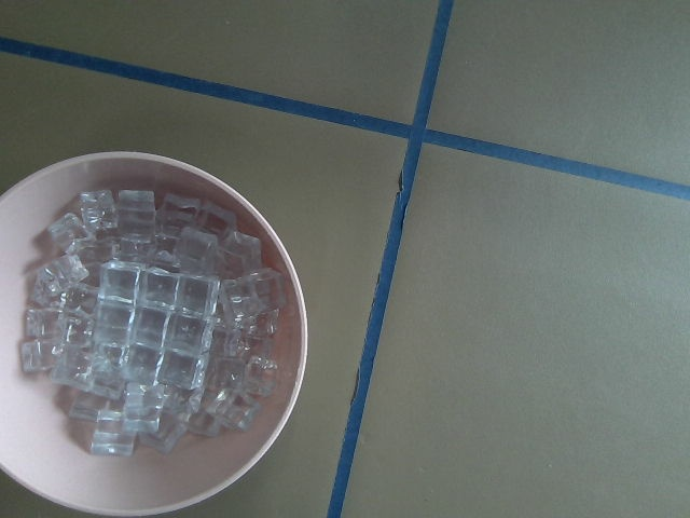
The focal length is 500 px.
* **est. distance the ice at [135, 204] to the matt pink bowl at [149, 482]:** 17 cm
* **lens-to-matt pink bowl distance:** 31 cm
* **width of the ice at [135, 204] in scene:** 2 cm
